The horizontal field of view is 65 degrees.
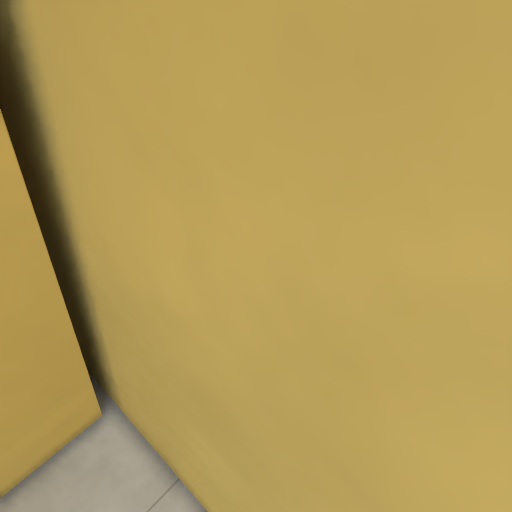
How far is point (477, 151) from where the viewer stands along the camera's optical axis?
0.160 m

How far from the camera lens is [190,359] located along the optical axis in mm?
502

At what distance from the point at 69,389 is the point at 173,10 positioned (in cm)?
79.6

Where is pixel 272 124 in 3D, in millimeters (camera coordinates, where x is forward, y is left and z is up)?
(224, -9, 73)

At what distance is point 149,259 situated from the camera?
1.421 feet

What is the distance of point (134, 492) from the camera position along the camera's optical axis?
93.5 cm

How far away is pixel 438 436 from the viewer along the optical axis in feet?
0.852

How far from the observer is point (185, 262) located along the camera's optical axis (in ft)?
1.244

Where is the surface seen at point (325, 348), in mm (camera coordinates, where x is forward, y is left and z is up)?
(296, -51, -68)

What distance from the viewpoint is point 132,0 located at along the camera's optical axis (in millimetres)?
250

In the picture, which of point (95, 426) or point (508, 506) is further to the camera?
point (95, 426)

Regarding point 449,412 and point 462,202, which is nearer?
point 462,202

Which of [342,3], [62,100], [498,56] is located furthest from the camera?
[62,100]

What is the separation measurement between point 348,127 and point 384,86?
2.6 cm

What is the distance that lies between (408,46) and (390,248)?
95 mm

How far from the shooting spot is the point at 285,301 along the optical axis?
0.985ft

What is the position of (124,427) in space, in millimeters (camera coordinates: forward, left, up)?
(1022, 333, -435)

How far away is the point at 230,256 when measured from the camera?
12.63 inches

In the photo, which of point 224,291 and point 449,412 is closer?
point 449,412

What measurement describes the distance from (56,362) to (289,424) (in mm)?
514

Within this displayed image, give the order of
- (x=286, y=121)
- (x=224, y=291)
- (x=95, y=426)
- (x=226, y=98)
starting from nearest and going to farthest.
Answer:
(x=286, y=121)
(x=226, y=98)
(x=224, y=291)
(x=95, y=426)

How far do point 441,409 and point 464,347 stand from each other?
0.057m

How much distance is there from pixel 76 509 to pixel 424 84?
3.529 feet
